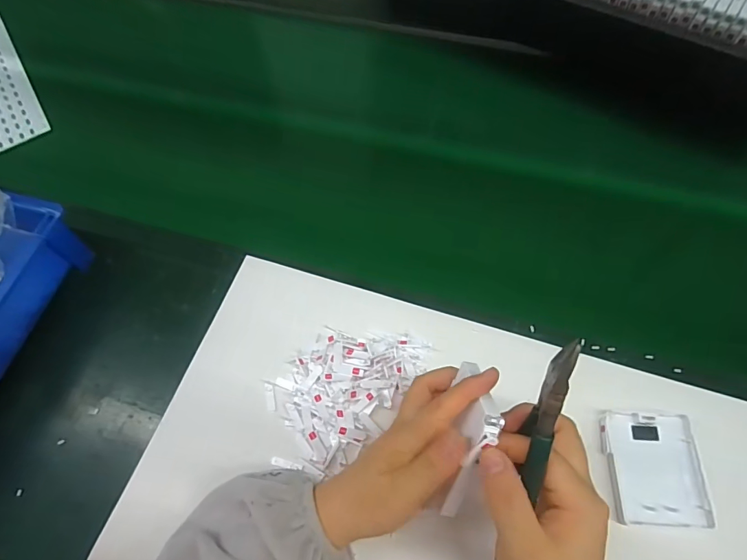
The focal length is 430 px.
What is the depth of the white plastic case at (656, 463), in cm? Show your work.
Edge pixels: (656, 414), (656, 527)
Actual size ≈ 9.1 cm
Size in pixels = 527 - 414 = 113 px
Depth = focal length × actual size / size in pixels = 430 × 9.1 / 113 = 34.6 cm
